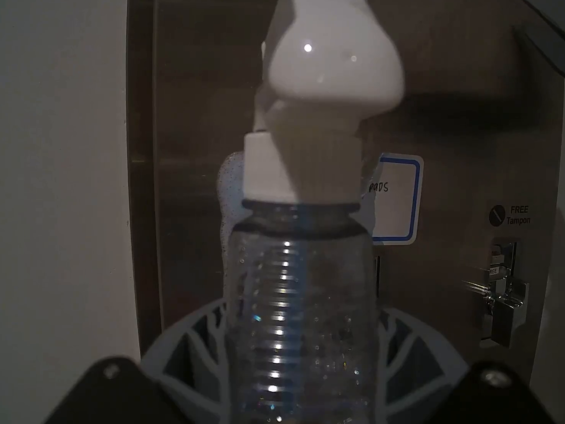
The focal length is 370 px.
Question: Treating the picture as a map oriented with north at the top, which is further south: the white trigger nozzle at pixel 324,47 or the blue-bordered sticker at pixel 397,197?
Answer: The blue-bordered sticker.

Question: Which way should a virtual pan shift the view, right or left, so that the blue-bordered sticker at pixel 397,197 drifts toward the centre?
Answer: Right.

